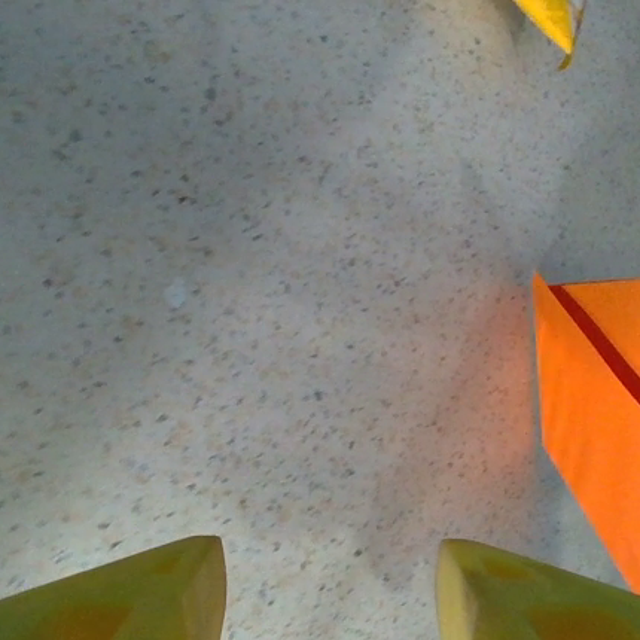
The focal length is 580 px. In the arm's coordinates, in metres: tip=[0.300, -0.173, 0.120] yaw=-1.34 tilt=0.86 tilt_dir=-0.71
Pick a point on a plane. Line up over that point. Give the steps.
Plane: at (596, 417)
Spot straight below the gripper: (81, 466)
Offset right in the picture ≈ 0.238 m
Offset up in the picture ≈ 0.002 m
Picture right, in the arm's axes = (cos(yaw), sin(yaw)) = (cos(-1.34), sin(-1.34)) = (0.229, -0.973)
Picture up, in the arm's axes = (-sin(yaw), cos(yaw)) = (0.973, 0.229)
Move = offset right × picture right + offset up × picture up = 0.238 × (0.229, -0.973) + 0.002 × (0.973, 0.229) = (0.056, -0.231) m
Target = tip + move = (0.300, -0.173) + (0.056, -0.231) = (0.356, -0.404) m
Distance to move = √(0.056² + (-0.231)²) = 0.238 m
Already lined up (within 0.02 m)? 0.238 ≥ 0.02, so no
